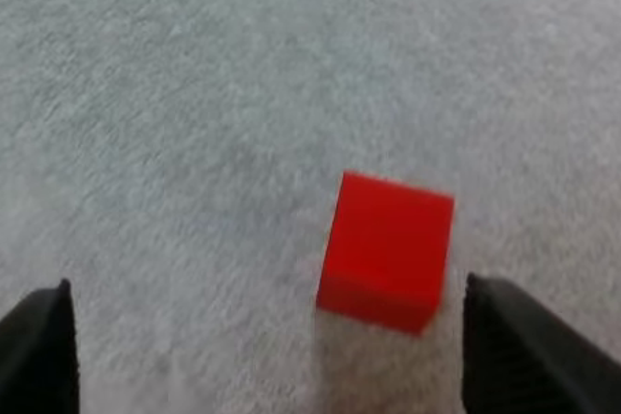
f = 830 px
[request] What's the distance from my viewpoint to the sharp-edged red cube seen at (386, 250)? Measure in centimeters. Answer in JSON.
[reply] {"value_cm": 28.0}
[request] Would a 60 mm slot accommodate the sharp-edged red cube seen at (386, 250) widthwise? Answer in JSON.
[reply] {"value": true}
